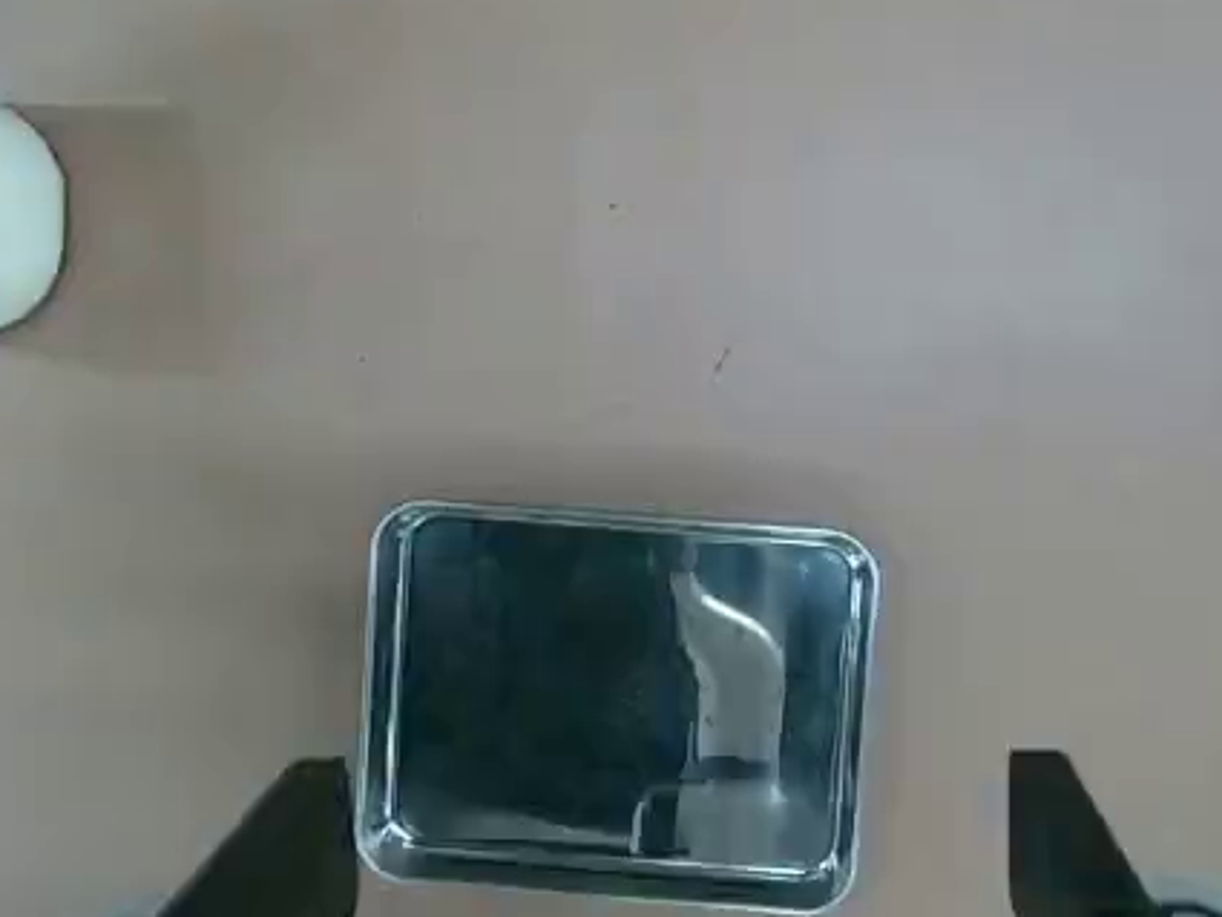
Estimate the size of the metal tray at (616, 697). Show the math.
Real size ≈ 26.2 cm
Edge pixels: (367, 684), (860, 725)
Apparent size = √((860 - 367)² + (725 - 684)²) = 495 px
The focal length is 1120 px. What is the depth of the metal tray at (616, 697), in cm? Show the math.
Distance = focal length × real size / apparent size = 1120 × 26.2 / 495 = 59.3 cm
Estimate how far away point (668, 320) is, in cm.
58.9
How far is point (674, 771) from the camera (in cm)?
58.7
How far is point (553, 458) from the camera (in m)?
0.593
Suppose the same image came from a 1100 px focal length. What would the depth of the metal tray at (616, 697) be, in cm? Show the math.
Distance = focal length × real size / apparent size = 1100 × 26.2 / 495 = 58.2 cm
